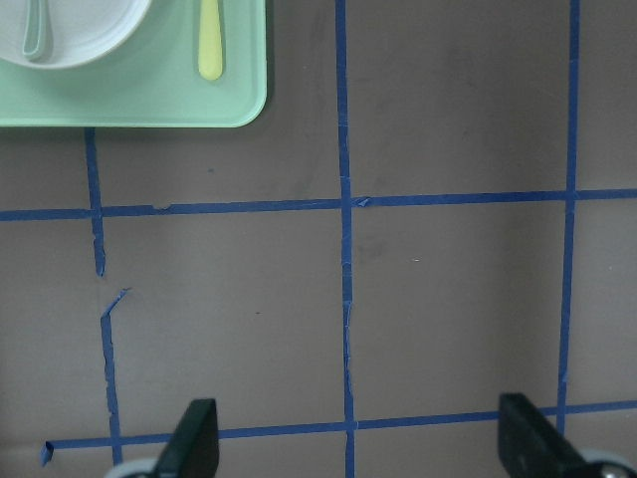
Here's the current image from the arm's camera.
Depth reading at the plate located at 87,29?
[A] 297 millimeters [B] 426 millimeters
B
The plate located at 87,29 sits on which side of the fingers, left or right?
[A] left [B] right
A
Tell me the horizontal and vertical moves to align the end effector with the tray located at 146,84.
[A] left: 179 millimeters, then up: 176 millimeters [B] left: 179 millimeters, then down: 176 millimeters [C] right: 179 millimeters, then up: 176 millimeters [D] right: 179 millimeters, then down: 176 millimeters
A
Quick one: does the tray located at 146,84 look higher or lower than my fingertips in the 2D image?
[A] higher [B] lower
A
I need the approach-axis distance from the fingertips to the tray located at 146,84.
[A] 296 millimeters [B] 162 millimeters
A
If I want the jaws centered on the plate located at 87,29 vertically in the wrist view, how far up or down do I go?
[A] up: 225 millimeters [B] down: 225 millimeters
A
